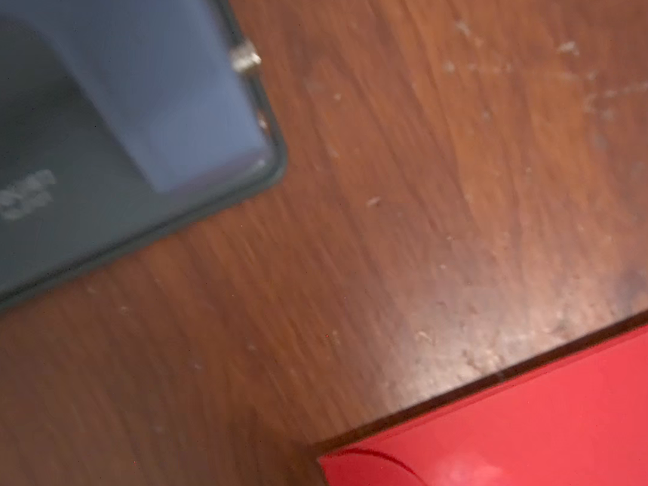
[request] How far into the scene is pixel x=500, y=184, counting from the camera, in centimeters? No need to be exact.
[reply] Approx. 10 cm.
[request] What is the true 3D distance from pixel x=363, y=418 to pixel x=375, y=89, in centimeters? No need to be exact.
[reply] Approx. 8 cm.
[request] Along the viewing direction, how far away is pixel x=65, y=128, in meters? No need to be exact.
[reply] Approx. 0.08 m.
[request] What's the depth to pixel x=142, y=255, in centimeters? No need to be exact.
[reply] Approx. 10 cm.
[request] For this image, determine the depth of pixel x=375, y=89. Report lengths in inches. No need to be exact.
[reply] Approx. 4 in.
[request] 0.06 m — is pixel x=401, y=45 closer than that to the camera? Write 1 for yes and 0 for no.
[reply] 0
